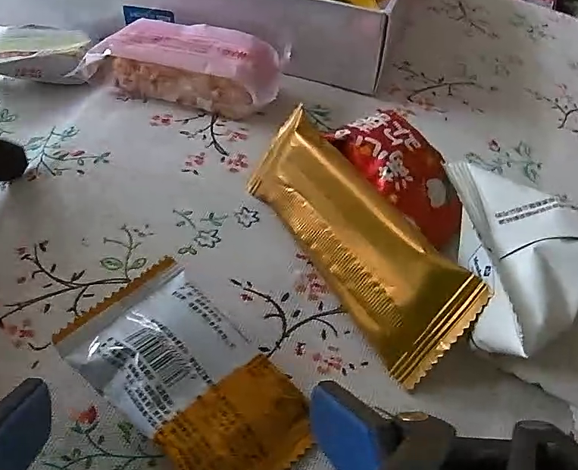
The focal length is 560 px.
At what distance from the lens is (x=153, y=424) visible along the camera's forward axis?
0.429 ft

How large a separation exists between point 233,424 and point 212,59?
0.164m

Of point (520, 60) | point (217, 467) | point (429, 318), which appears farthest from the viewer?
point (520, 60)

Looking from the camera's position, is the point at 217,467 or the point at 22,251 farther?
the point at 22,251

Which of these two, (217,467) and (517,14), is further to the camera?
(517,14)

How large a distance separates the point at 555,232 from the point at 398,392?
0.068 meters

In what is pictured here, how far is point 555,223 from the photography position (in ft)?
0.505

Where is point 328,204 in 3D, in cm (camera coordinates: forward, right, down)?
(18.7, 1.3, -1.0)

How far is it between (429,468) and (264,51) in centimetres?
20.6

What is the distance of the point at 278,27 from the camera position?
0.850 feet

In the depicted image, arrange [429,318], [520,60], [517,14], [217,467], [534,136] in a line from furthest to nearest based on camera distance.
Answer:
[517,14] → [520,60] → [534,136] → [429,318] → [217,467]

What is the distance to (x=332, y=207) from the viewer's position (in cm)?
18.6

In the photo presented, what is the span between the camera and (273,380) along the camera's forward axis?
143mm

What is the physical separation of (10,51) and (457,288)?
0.250m

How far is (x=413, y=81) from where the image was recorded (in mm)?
288

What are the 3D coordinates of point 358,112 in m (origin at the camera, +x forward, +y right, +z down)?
(0.263, 0.034, -0.058)

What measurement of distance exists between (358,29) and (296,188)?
99 millimetres

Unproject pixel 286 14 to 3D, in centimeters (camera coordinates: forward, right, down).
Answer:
(25.4, 0.2, -10.4)

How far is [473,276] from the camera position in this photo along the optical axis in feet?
0.513

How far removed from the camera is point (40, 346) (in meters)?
0.167

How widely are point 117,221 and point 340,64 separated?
0.133 meters

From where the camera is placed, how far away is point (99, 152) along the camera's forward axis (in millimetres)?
231

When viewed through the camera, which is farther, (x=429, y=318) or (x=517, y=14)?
(x=517, y=14)
